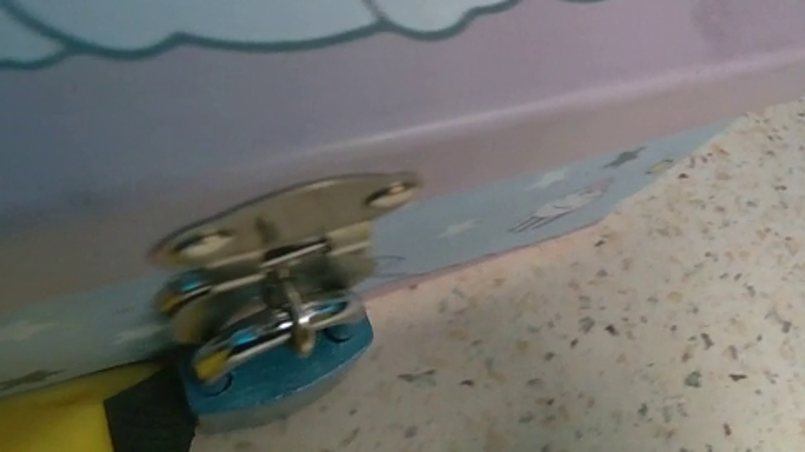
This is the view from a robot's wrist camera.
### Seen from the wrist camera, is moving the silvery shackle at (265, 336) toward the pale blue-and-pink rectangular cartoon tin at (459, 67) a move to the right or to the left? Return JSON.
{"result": "right"}

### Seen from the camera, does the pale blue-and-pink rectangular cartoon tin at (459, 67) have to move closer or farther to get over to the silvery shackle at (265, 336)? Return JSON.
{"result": "farther"}

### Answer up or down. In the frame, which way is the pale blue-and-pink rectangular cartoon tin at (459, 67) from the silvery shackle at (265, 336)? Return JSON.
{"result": "up"}

